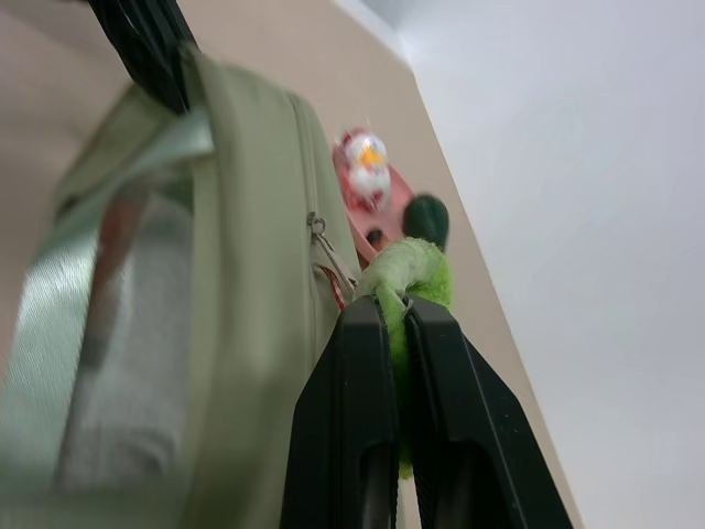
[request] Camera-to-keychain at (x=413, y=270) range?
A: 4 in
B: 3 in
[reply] A
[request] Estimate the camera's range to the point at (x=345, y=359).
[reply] 3 in
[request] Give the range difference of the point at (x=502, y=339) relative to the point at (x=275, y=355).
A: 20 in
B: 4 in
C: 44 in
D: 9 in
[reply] A
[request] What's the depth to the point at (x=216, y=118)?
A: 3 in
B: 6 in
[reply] B
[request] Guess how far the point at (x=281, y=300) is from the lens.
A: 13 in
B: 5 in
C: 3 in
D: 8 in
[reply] B
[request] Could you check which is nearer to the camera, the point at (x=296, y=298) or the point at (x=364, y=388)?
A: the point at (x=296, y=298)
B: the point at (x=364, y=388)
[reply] B
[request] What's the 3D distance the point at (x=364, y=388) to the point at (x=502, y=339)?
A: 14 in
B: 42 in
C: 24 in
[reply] C
